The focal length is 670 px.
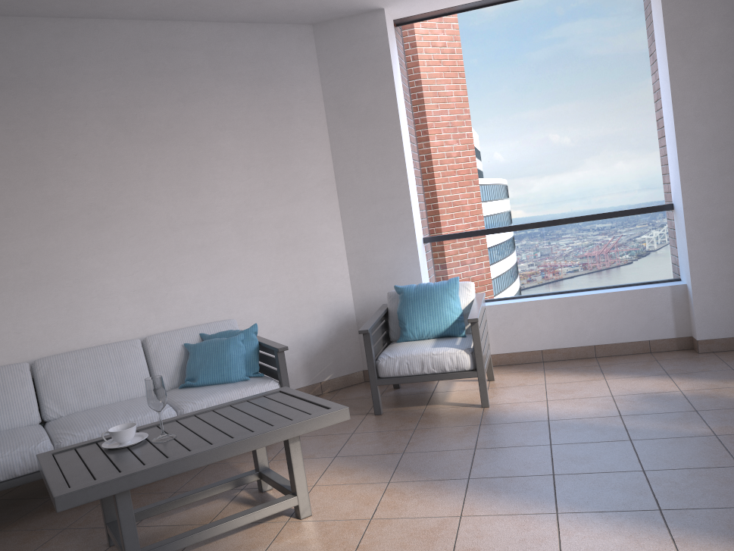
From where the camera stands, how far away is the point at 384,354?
15.0 feet

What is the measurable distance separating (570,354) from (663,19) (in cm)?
253

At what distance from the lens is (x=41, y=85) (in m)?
4.31

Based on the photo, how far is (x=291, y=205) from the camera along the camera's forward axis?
521cm

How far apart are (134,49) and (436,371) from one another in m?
3.01

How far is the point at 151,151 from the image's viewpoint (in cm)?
467

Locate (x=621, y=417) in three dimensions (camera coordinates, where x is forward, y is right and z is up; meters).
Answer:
(3.81, 1.44, -0.81)

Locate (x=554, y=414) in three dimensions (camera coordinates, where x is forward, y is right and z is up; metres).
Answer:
(4.03, 1.12, -0.84)

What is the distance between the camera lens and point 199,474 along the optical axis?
153 inches

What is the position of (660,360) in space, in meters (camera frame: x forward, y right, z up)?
(4.89, 2.13, -0.62)

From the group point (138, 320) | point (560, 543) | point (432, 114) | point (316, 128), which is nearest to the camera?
point (560, 543)

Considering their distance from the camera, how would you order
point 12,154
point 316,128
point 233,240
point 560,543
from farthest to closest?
point 316,128
point 233,240
point 12,154
point 560,543

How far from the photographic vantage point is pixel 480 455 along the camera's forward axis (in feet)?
11.7

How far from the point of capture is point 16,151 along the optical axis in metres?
4.23

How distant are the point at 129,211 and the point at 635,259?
150 inches

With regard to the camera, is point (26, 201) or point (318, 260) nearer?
point (26, 201)

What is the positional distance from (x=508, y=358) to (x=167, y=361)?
2.64 metres

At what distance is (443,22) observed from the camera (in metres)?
7.97

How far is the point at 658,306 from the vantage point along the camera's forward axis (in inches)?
200

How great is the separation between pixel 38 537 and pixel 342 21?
13.4 ft

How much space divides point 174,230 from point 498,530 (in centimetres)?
309

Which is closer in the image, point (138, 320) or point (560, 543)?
point (560, 543)

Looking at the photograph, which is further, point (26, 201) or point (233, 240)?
point (233, 240)
